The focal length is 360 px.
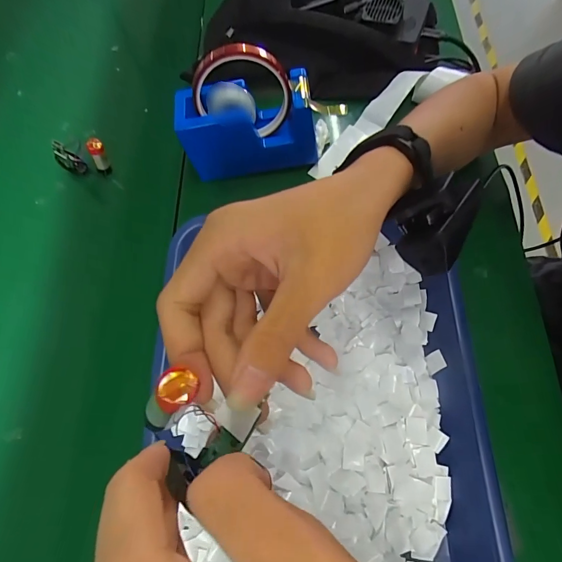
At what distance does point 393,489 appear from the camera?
25.7 centimetres

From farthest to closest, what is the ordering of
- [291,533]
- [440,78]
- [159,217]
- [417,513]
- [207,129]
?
[159,217], [440,78], [207,129], [417,513], [291,533]

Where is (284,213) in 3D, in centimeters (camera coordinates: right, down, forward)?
(0.2, -3.0, 15.8)

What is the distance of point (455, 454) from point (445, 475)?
1.7 cm

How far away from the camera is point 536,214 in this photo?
1207mm

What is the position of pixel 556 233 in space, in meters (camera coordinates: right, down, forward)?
(0.900, -0.154, 1.133)

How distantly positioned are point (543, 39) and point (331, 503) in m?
2.254

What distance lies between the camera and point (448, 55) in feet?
1.393

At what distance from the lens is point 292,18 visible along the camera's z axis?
0.386 metres

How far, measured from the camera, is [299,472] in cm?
25.9

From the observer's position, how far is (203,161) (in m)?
0.369

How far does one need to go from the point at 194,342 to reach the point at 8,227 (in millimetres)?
365

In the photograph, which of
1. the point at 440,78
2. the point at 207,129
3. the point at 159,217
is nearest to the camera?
the point at 207,129

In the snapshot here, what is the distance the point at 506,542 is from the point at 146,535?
0.859ft

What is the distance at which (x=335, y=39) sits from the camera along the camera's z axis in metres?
0.401

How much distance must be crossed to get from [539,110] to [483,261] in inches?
5.25

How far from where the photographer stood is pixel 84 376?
0.447 metres

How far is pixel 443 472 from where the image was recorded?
0.260m

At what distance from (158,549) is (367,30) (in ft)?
1.564

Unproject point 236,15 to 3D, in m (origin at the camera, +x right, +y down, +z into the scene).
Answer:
(-0.048, -0.290, 0.400)

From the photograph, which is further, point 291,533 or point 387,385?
point 387,385

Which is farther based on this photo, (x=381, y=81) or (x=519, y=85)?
(x=381, y=81)
